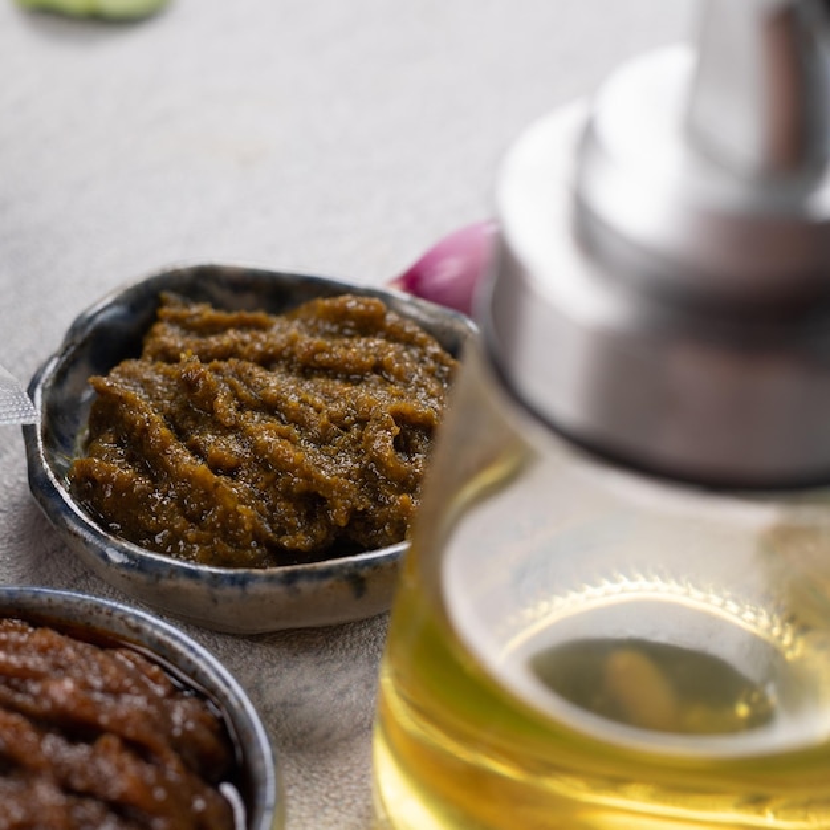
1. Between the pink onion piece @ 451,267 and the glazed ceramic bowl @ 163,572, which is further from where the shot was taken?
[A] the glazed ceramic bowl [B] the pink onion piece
[B] the pink onion piece
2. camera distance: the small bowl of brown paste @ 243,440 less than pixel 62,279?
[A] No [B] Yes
[B] Yes
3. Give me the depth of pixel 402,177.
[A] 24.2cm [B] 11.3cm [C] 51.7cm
[C] 51.7cm
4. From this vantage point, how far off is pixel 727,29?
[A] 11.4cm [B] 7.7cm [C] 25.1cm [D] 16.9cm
[C] 25.1cm
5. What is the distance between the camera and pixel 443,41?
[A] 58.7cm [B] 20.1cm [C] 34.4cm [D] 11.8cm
[A] 58.7cm
